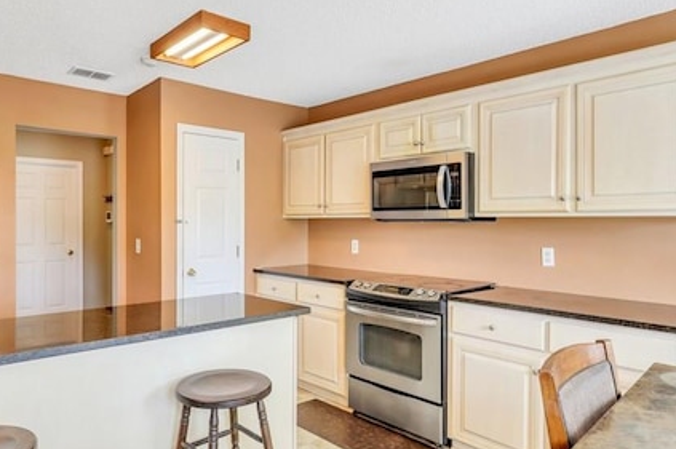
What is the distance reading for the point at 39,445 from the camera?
147 centimetres

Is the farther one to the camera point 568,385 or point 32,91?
point 32,91

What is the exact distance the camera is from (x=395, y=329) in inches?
119

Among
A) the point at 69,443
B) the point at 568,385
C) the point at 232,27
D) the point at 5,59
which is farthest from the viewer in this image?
the point at 5,59

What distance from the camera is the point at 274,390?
7.05 feet

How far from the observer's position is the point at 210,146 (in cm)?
377

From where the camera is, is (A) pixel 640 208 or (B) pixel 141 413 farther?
(A) pixel 640 208

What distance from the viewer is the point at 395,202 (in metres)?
3.40

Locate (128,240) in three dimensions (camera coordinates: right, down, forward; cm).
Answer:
(-176, 13, 386)

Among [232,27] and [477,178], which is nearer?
[232,27]

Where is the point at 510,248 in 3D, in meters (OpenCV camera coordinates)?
(1.10, 0.15, 3.19)

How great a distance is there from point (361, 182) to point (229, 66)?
1291mm

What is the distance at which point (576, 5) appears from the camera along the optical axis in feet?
8.10

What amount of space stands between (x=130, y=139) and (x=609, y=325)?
3.54 m

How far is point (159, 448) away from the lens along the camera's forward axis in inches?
68.9

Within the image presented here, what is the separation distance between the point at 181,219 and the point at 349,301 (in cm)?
142

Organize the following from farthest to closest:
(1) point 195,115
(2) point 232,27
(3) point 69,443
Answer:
(1) point 195,115 > (2) point 232,27 > (3) point 69,443

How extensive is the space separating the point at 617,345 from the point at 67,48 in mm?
3380

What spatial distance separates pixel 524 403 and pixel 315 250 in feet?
7.78

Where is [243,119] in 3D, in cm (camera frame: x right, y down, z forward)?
(-81, -90, 402)

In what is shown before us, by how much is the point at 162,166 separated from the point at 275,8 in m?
1.62

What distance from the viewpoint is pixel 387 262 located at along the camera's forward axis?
153 inches

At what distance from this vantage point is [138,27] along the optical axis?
2.55 meters
